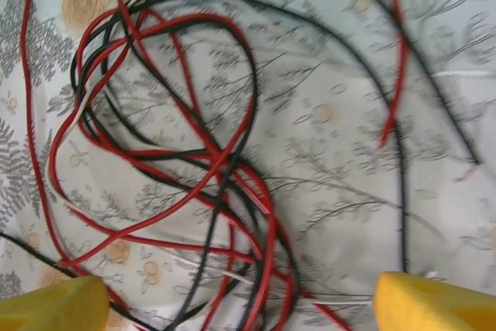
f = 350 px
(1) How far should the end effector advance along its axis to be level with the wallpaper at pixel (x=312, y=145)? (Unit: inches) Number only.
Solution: 3.5
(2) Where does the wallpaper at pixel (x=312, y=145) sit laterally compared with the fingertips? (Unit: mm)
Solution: right: 37
